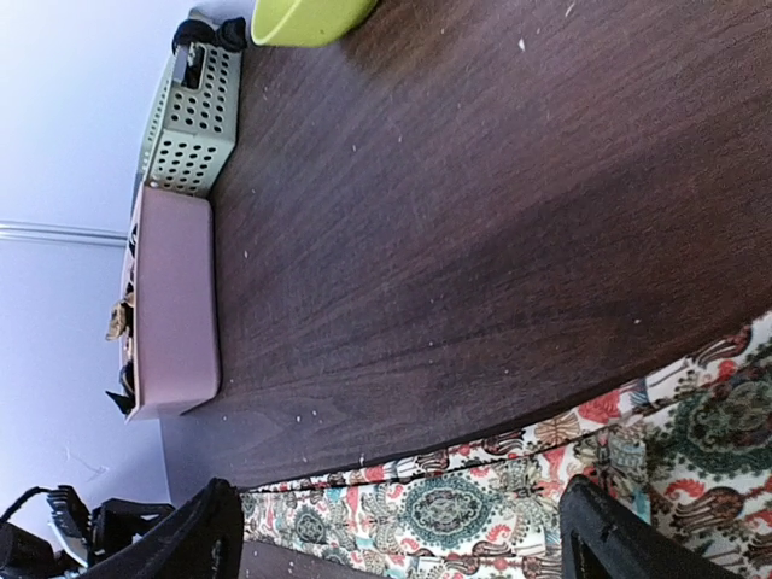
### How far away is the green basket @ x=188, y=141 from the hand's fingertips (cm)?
The fingertips are 37.5 centimetres from the green basket @ x=188, y=141.

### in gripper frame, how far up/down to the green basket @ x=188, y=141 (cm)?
For the arm to point straight at the green basket @ x=188, y=141, its up/down shift in the gripper's own frame is 7.7 centimetres up.

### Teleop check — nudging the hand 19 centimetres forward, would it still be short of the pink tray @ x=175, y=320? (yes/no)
yes

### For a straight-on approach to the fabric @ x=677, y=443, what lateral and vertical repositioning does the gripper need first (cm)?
You'd go 7.4 centimetres right and 1.5 centimetres up.

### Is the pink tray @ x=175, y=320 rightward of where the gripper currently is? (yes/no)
no

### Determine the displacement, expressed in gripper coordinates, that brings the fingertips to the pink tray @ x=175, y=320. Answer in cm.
In the end effector's own frame, reaching the pink tray @ x=175, y=320 takes a move of 20.2 centimetres left, 7.7 centimetres down and 23.6 centimetres forward.

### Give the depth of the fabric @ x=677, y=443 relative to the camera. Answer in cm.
I'd estimate 8.5 centimetres.

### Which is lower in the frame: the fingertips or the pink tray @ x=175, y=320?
The fingertips are lower in the frame.

